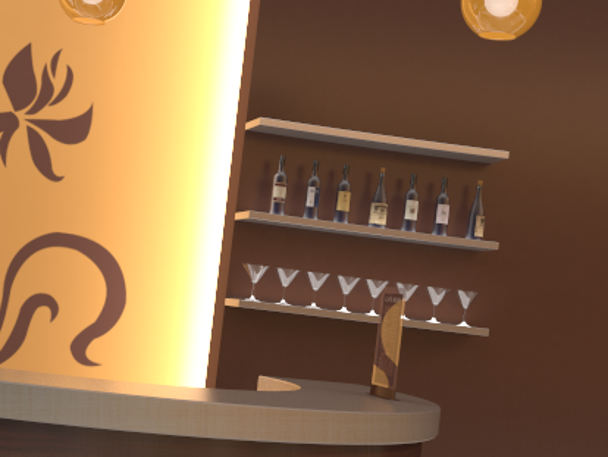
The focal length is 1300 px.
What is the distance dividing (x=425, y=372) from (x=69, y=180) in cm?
209

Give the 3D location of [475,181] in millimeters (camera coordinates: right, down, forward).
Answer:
(855, -235, 6712)

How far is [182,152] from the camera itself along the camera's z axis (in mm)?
7090

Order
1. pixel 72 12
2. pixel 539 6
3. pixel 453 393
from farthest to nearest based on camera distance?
pixel 453 393, pixel 72 12, pixel 539 6

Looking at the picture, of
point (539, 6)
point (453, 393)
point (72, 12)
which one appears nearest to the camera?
point (539, 6)

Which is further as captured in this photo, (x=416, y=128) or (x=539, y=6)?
(x=416, y=128)

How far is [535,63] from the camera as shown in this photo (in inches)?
267

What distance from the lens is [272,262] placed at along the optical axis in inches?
254

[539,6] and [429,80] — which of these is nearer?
[539,6]

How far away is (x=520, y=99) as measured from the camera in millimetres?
6766

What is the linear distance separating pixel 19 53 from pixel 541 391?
318cm

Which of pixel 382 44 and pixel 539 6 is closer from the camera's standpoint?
pixel 539 6

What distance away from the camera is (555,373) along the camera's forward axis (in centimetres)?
671

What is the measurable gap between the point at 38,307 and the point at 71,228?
0.45 metres

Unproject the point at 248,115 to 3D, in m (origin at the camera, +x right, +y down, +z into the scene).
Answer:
(-0.27, -0.56, 6.44)

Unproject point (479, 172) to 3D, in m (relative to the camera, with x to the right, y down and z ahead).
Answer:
(0.88, -0.28, 6.71)

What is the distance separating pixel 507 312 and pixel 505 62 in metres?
1.26

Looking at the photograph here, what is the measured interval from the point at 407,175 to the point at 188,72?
137cm

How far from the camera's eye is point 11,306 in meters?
6.66

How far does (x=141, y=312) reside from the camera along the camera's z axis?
6.97 m

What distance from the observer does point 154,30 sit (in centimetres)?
703

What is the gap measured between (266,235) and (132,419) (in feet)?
9.81

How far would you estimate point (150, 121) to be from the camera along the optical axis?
7009 millimetres
